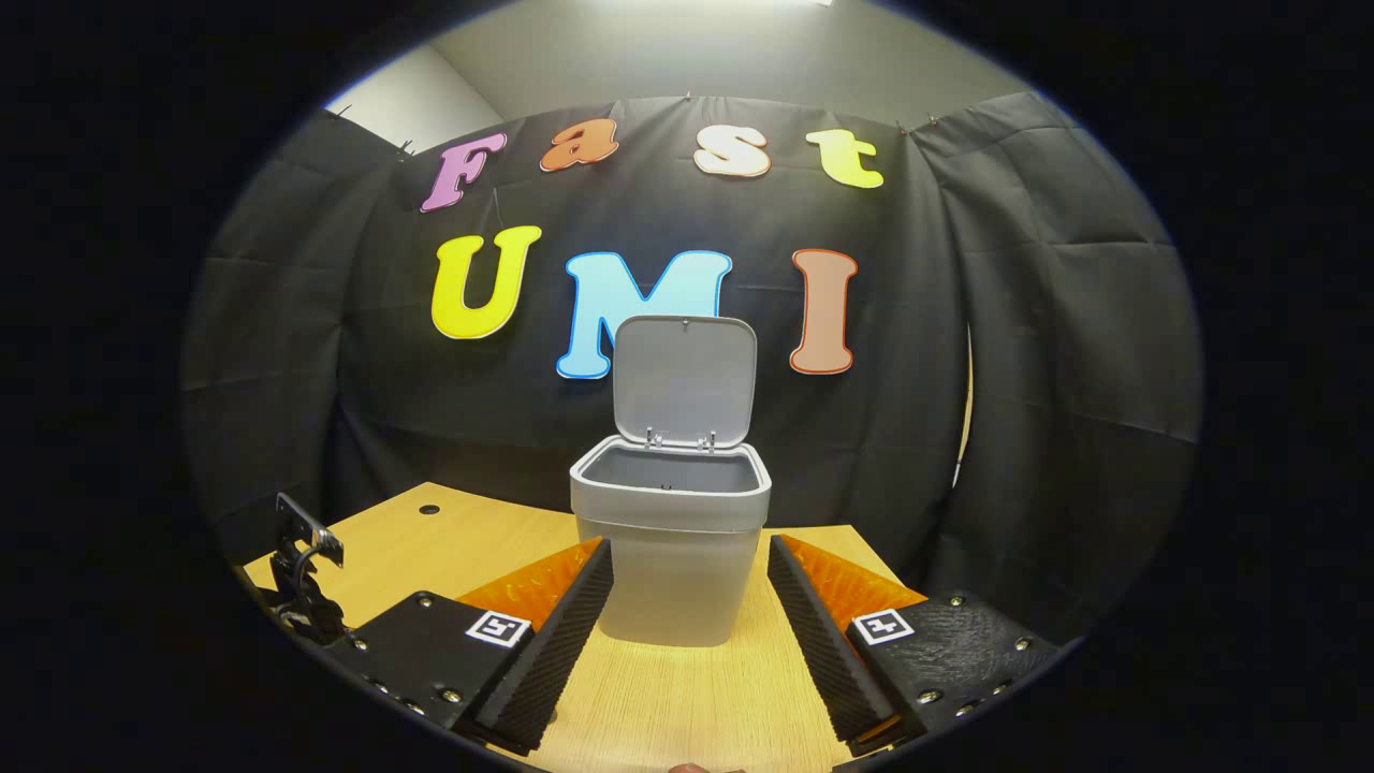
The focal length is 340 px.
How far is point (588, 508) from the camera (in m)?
0.309
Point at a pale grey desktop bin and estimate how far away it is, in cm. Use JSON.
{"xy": [670, 479], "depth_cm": 50.1}
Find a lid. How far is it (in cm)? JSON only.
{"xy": [684, 355], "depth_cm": 45.8}
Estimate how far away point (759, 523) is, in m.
0.301
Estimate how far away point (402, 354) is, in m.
0.646
